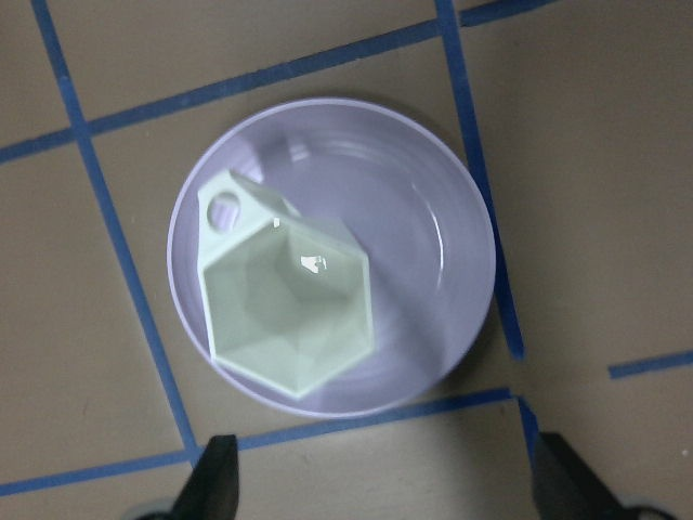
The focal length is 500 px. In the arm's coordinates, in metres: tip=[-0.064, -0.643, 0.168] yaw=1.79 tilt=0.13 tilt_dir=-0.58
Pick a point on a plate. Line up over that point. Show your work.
Plate: pixel (352, 161)
Where the gripper would land: (392, 300)
Gap right in the picture: about -0.024 m
Gap up in the picture: about 0.088 m
Picture right, in the arm's axes = (cos(yaw), sin(yaw)) = (cos(1.79), sin(1.79)) = (-0.217, 0.976)
Picture up, in the arm's axes = (-sin(yaw), cos(yaw)) = (-0.976, -0.217)
Move = gap right * picture right + gap up * picture up = -0.024 * (-0.217, 0.976) + 0.088 * (-0.976, -0.217) = (-0.081, -0.043) m
New position = tip + move = (-0.064, -0.643) + (-0.081, -0.043) = (-0.145, -0.686) m
Distance to move = sqrt((-0.081)^2 + (-0.043)^2) = 0.092 m
Lined up to begin with (within 0.02 m)? 0.092 >= 0.02, so no
